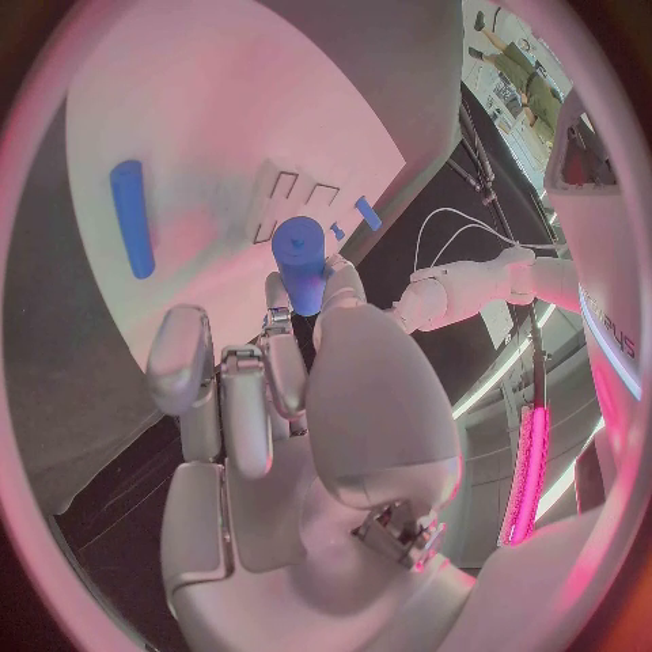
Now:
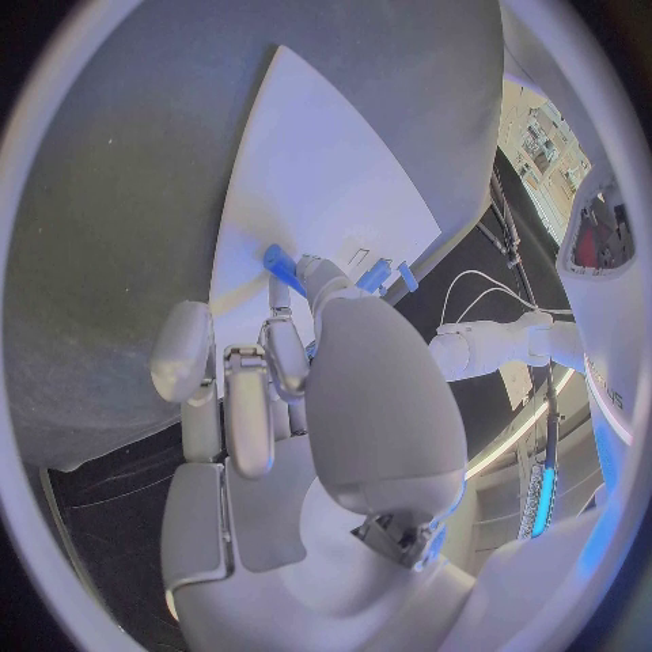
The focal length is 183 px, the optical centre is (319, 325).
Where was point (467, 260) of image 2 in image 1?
[439, 198]
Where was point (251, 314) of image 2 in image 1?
[164, 295]
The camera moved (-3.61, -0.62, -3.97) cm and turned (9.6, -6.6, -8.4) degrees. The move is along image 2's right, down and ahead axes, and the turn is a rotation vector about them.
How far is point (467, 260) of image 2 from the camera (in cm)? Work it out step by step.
In image 1: (439, 198)
Lens distortion: too large to triangulate
Depth ≈ 57.9 cm
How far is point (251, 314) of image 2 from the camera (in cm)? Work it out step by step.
In image 1: (164, 295)
Lens distortion: too large to triangulate
Depth ≈ 15.9 cm
